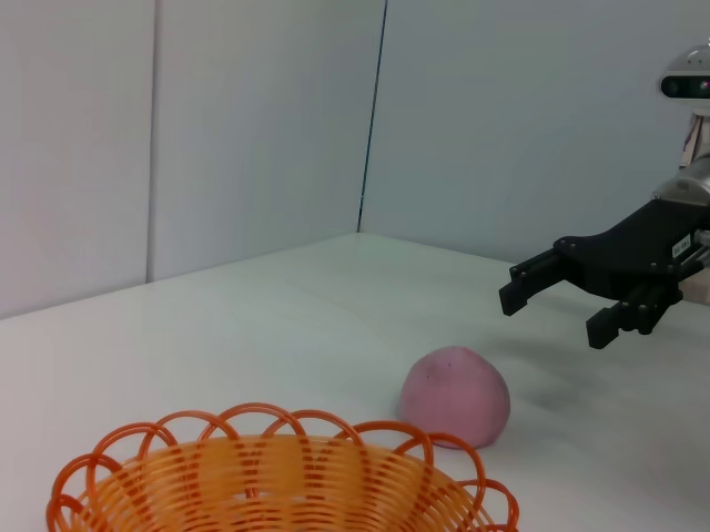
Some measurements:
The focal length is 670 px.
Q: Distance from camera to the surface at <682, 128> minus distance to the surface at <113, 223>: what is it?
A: 0.165 m behind.
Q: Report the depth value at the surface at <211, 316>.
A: I'd estimate 0.544 m.
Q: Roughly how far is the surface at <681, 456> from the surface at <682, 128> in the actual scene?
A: Roughly 0.440 m in a straight line.
